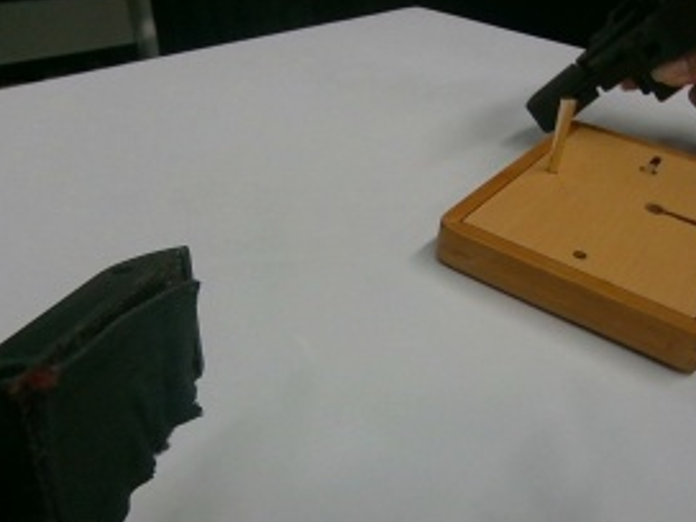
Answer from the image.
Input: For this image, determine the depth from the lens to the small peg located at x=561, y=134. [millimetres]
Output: 297 mm.
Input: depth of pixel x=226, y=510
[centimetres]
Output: 16.1 cm.
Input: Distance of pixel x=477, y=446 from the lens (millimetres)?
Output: 176 mm.
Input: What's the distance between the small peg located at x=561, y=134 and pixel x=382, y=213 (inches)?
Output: 4.4 in.
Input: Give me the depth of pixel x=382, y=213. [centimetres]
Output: 29.0 cm.
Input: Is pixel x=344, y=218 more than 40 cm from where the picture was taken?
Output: No.
